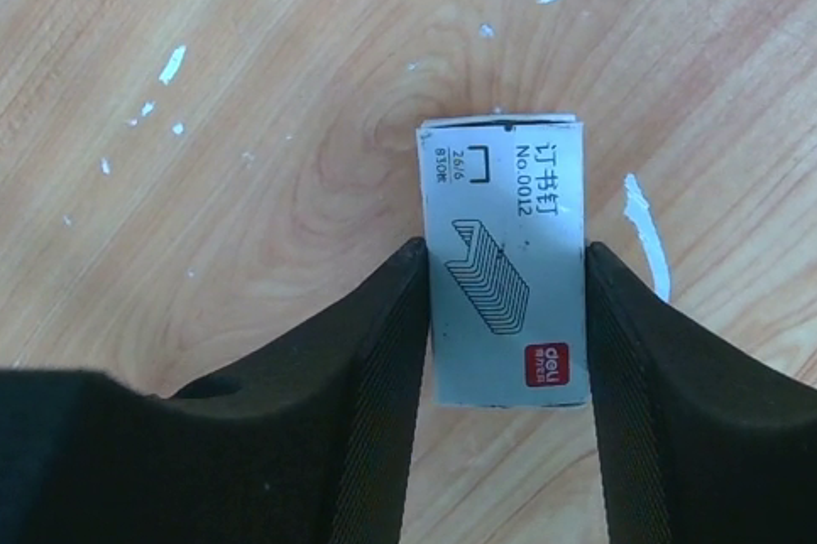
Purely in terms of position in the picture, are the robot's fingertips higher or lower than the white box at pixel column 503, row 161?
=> lower
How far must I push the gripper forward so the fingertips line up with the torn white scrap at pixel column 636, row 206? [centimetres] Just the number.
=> 1.0
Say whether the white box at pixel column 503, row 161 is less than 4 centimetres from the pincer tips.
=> yes
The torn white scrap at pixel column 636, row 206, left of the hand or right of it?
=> right
